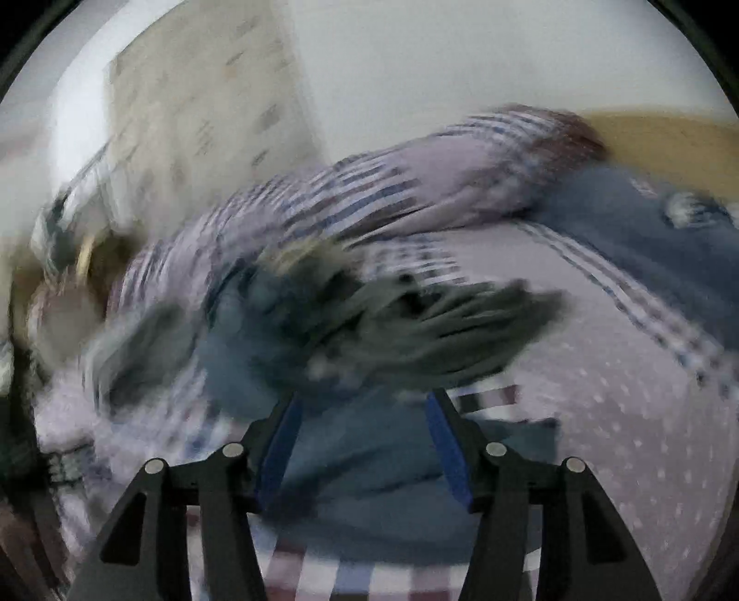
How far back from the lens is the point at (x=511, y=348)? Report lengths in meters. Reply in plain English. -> The distance from the camera to the point at (x=511, y=348) is 0.291 m.
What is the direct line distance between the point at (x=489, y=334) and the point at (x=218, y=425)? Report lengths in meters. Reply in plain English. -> Measured point to point, the point at (x=489, y=334) and the point at (x=218, y=425) are 0.319 m apart.
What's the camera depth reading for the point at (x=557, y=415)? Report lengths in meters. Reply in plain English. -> The depth at the point at (x=557, y=415) is 0.215 m.
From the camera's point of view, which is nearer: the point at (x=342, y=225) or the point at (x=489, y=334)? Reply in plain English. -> Of the two, the point at (x=342, y=225) and the point at (x=489, y=334), the one nearest the camera is the point at (x=489, y=334).
